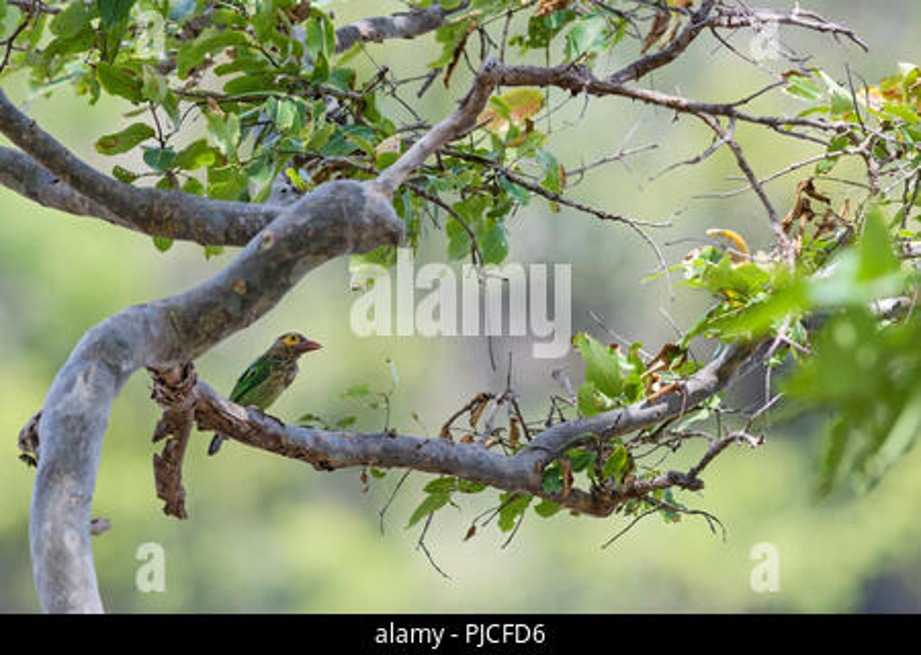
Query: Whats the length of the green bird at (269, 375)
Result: about 0.27 meters
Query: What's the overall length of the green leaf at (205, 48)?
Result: about 0.10 meters
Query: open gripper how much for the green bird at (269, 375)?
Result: about 0.07 meters
